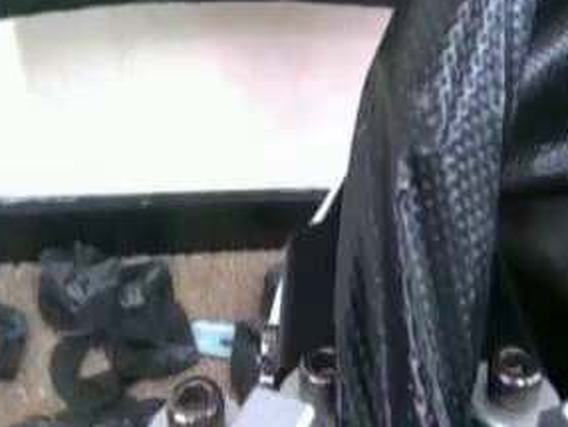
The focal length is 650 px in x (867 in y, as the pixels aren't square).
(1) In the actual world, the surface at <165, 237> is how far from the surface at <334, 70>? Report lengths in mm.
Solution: 182 mm
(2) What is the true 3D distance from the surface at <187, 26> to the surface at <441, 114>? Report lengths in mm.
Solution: 375 mm
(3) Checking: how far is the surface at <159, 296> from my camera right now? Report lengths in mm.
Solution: 540 mm
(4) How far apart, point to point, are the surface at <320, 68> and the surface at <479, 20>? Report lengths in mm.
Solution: 397 mm
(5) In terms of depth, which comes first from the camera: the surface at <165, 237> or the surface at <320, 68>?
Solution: the surface at <320, 68>
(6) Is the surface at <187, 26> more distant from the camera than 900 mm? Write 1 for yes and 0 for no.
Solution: 0
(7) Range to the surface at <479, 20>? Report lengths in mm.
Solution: 86 mm
